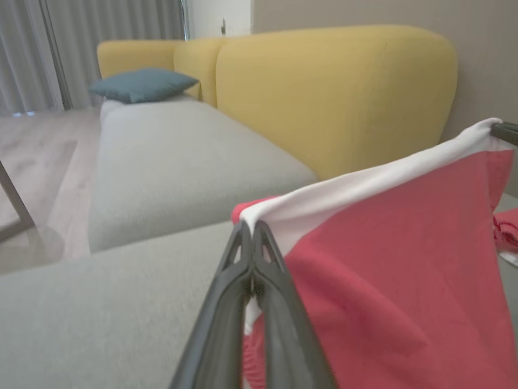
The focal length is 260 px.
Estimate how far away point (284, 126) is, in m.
0.88
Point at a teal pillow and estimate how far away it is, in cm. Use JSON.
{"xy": [151, 84], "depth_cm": 146.4}
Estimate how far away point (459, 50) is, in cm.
65.0
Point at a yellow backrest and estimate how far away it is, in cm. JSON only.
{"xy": [340, 91], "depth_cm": 63.1}
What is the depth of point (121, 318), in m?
0.27
